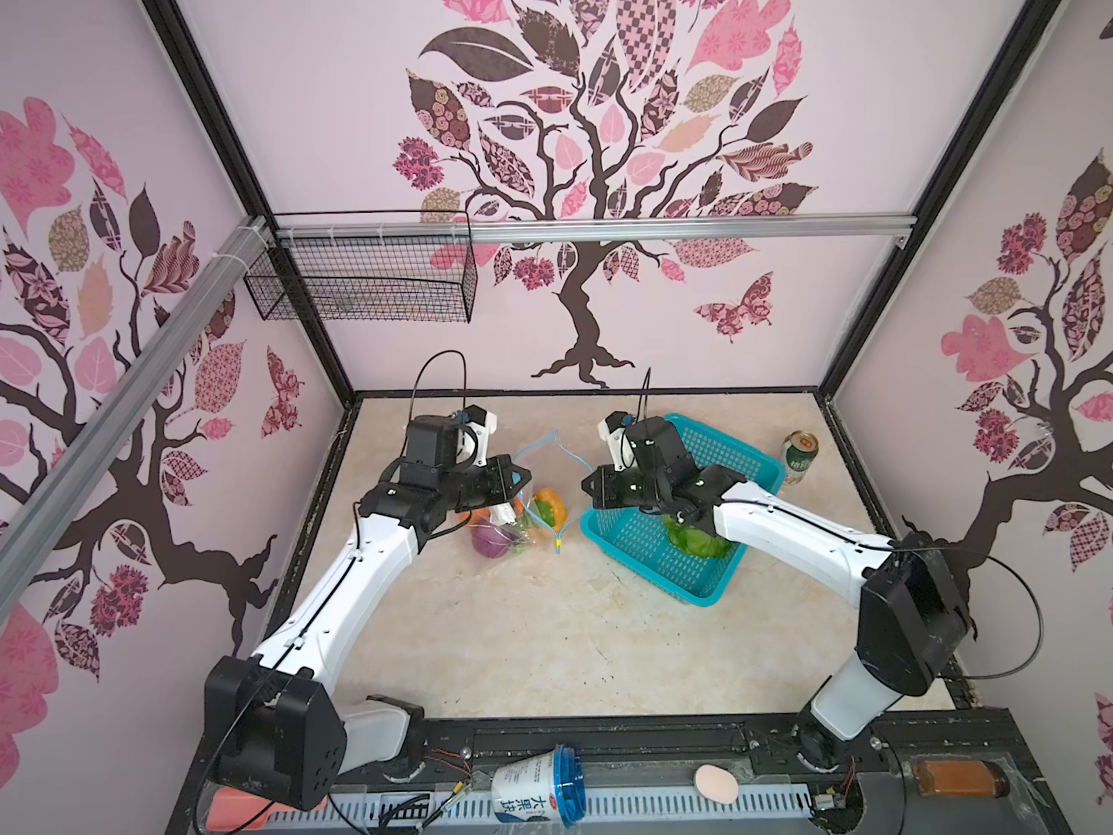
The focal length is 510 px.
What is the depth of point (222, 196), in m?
0.844
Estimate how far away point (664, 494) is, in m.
0.652
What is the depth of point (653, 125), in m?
0.826
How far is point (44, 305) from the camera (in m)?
0.550
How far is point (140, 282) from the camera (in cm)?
67.1
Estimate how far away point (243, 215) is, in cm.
88.6
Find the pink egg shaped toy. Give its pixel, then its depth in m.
(716, 783), 0.721 m
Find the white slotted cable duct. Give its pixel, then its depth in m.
(361, 808), 0.720 m
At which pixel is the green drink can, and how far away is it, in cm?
(799, 449), 98.6 cm
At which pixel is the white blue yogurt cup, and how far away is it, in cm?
(549, 787), 65.6 cm
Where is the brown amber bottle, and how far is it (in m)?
(987, 778), 0.699 m
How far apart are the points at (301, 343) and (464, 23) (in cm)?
68.6
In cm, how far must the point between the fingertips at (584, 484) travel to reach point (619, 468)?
10.3
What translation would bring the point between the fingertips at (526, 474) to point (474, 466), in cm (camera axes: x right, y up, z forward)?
-6.3, 1.9, -10.8
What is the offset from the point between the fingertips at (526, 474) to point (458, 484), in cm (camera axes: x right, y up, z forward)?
-8.0, -0.4, -13.5
